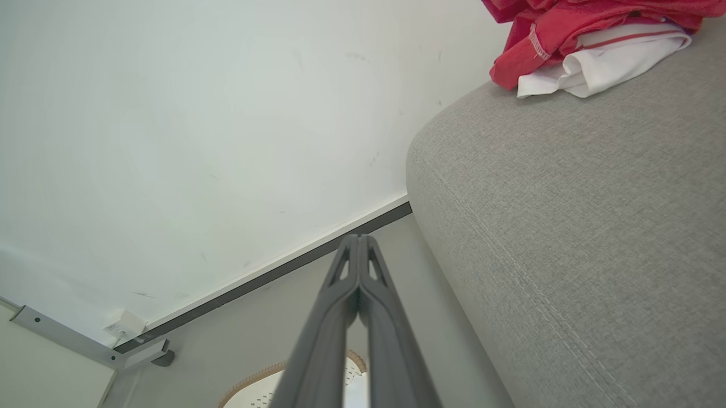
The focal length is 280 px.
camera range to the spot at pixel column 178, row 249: 79.2 cm
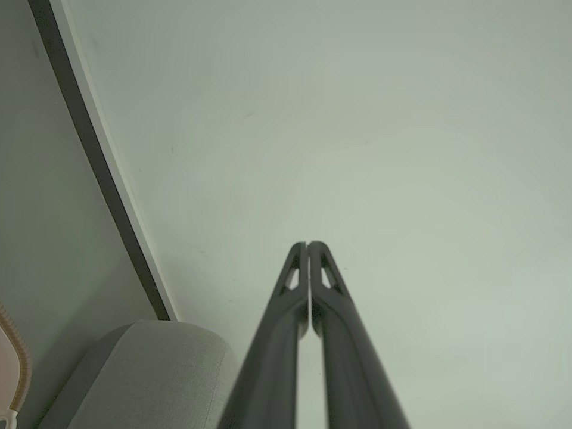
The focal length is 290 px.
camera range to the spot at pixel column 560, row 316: 83.0 cm
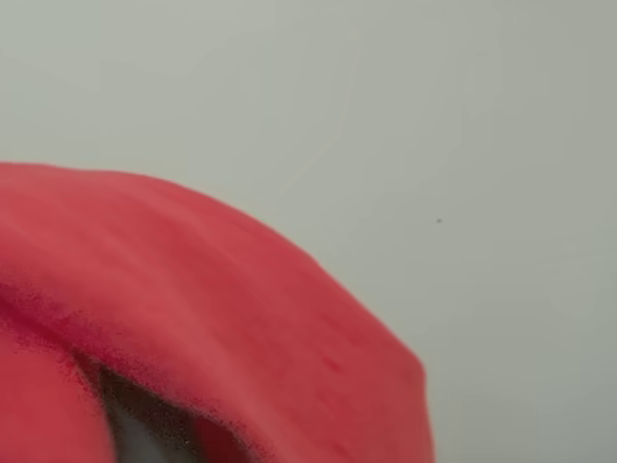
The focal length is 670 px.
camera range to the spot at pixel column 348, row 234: 58.6 cm
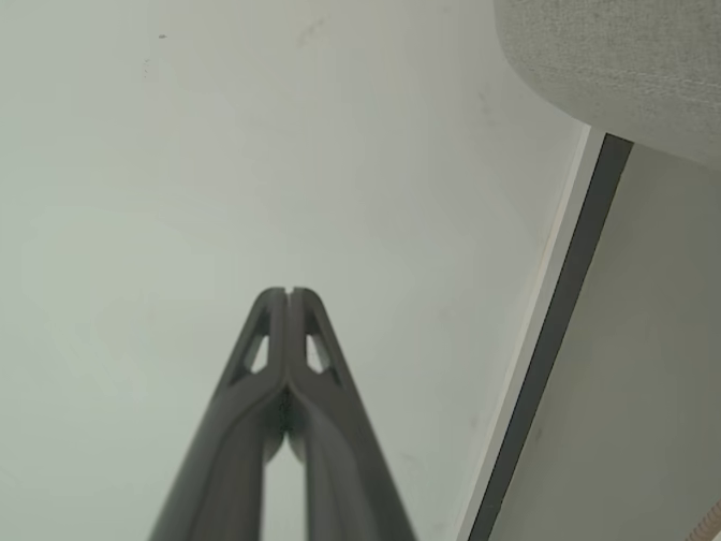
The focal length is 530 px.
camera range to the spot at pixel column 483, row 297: 78.4 cm
